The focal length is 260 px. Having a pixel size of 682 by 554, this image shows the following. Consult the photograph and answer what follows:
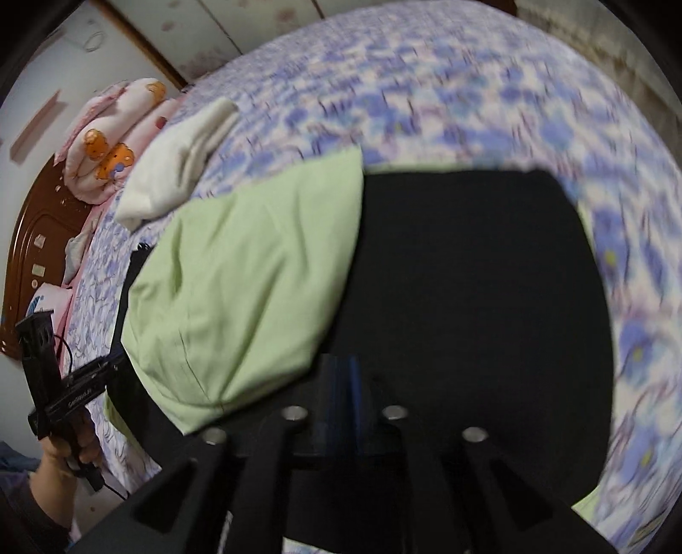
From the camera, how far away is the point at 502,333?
0.13 metres

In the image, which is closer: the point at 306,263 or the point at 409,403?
the point at 409,403

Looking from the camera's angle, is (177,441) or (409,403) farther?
(177,441)

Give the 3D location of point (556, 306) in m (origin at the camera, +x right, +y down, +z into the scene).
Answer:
(0.128, 0.008, 0.117)

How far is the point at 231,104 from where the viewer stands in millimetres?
410

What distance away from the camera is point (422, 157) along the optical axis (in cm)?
21.8

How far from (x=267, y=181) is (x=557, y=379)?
279mm

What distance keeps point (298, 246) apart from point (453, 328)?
0.378 ft

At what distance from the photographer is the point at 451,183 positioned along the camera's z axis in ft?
0.55

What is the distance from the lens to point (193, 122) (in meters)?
0.38

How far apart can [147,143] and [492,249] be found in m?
1.39

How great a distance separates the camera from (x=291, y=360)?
0.518 ft

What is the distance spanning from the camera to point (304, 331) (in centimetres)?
16.0

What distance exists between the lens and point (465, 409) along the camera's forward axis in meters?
0.12

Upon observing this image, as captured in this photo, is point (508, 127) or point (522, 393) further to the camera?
point (508, 127)

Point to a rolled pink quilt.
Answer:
(115, 141)

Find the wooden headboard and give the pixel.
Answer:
[34,239]

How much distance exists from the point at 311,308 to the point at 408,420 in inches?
4.02

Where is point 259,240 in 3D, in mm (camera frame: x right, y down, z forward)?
(-63, -40, 189)
